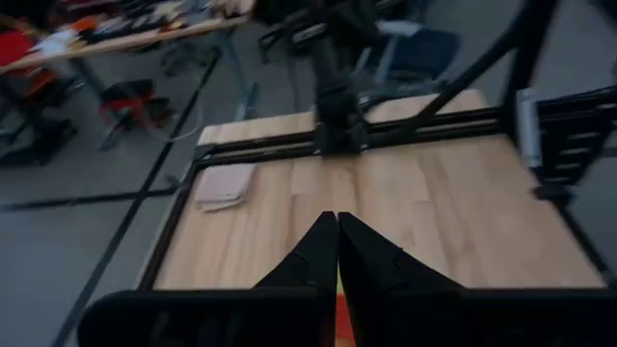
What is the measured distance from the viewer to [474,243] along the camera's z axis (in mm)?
530

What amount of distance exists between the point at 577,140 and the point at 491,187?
0.270 m

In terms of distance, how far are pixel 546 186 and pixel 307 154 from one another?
19.54 inches

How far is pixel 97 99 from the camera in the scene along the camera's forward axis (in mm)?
2915

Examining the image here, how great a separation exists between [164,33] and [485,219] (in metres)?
2.243

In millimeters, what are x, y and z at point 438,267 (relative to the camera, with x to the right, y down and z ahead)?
(210, 151, 513)

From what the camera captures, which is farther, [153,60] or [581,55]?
[153,60]

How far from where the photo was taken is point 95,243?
6.587 feet

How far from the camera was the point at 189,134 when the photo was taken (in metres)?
2.745

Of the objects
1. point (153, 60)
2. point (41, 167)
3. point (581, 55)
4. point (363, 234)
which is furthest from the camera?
point (153, 60)

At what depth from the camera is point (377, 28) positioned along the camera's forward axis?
0.410 m

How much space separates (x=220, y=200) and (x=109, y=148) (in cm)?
273.0

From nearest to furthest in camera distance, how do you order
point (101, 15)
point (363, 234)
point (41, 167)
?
1. point (363, 234)
2. point (101, 15)
3. point (41, 167)

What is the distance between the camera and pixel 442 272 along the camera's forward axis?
505 millimetres

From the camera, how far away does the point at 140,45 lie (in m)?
2.155

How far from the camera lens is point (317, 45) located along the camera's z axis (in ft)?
1.459

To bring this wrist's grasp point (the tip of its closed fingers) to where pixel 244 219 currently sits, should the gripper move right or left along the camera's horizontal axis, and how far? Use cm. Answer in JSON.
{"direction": "left", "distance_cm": 15.3}

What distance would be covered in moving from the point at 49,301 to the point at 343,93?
2.103 meters

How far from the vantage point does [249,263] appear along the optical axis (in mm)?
589

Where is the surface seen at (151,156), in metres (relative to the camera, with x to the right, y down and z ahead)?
(-1.351, -0.167, 2.633)

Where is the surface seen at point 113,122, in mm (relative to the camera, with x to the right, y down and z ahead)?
(-1940, -524, 3034)

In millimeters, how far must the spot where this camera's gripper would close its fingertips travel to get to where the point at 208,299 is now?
78

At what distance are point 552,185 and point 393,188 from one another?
286 mm

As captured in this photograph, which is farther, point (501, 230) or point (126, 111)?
point (126, 111)

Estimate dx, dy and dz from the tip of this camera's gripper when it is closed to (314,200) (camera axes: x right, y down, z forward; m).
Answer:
(-0.002, 0.031, 0.560)

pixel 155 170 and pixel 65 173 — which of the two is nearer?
pixel 155 170

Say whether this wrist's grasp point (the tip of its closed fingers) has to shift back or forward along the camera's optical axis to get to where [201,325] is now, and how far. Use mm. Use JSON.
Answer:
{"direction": "back", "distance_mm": 74}
